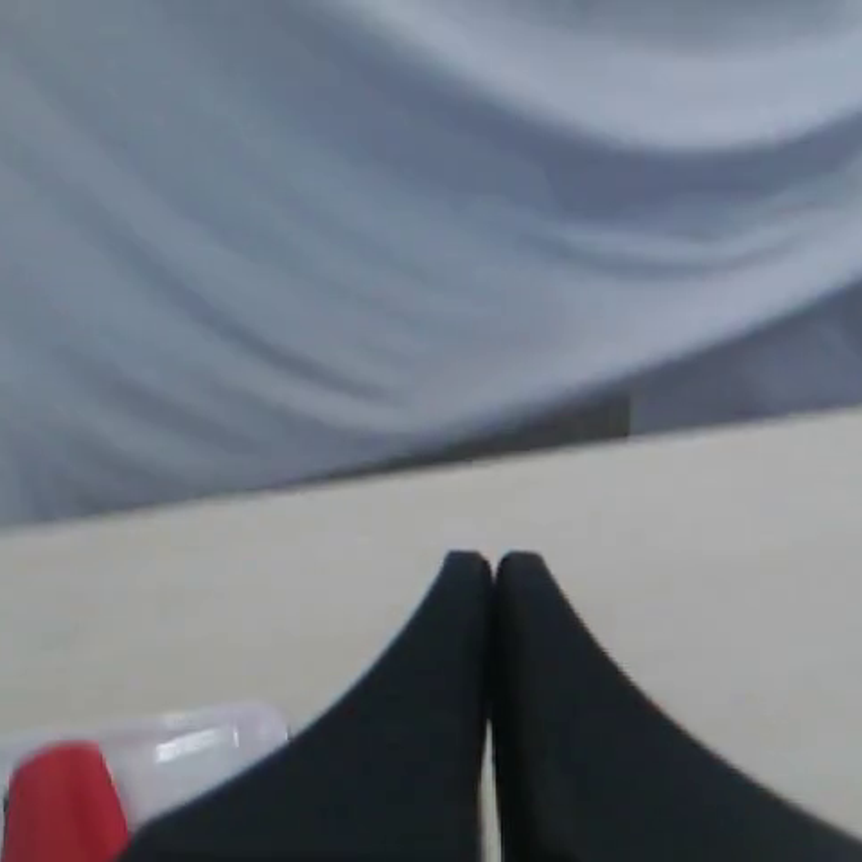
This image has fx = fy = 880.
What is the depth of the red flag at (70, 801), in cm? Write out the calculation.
True size ~ 5.5 cm
Endpoints: (8, 801), (121, 801)
Size in pixels = 121 - 8 = 113 px
Depth = focal length * true size / size in pixels = 880 * 5.5 / 113 = 42.8 cm
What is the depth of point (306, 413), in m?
0.768
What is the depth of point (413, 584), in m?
0.592
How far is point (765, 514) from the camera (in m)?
0.634
